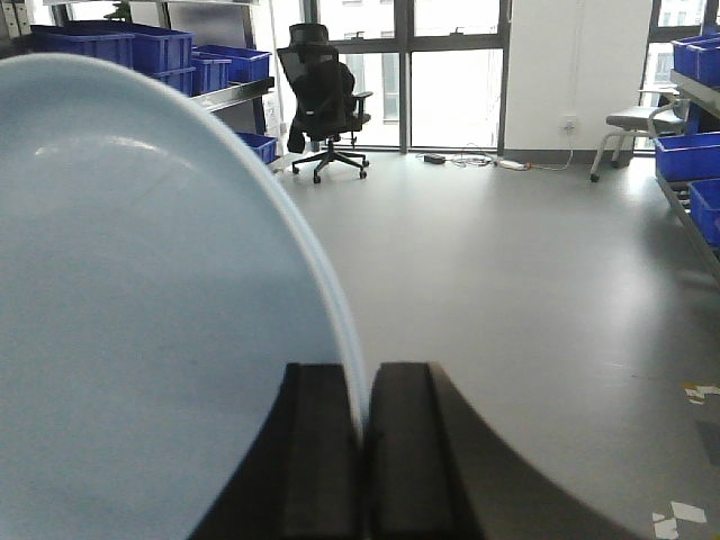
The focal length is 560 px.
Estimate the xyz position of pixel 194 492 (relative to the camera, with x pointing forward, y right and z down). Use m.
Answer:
(0.148, -0.043, 0.063)

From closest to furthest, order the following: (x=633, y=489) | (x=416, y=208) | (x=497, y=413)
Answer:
(x=633, y=489) → (x=497, y=413) → (x=416, y=208)

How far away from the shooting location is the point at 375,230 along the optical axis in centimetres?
309.0

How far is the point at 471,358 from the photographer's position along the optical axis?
1.896 meters

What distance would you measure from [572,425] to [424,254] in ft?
4.203

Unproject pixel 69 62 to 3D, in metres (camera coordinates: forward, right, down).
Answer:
(0.145, -0.075, -0.049)

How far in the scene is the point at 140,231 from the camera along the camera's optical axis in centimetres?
14.7

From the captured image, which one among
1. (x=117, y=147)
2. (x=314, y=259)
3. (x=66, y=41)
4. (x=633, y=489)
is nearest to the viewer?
(x=314, y=259)

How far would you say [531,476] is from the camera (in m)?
0.077

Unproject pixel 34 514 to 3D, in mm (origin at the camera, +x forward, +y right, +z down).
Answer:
(156, -91, 73)

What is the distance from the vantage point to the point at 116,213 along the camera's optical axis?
0.488ft

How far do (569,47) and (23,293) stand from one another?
169.64 inches

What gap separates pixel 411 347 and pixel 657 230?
1673 millimetres

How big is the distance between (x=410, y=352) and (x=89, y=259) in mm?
1845

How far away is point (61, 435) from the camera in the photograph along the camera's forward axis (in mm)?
156

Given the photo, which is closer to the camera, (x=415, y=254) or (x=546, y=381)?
(x=546, y=381)

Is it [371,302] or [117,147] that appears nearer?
[117,147]

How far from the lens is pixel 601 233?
287.3 cm

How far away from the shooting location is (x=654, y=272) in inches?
95.51

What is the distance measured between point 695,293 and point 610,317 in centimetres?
43.3

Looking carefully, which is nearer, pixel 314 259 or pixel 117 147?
pixel 314 259

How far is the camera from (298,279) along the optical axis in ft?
0.435

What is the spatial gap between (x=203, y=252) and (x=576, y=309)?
2.215 m
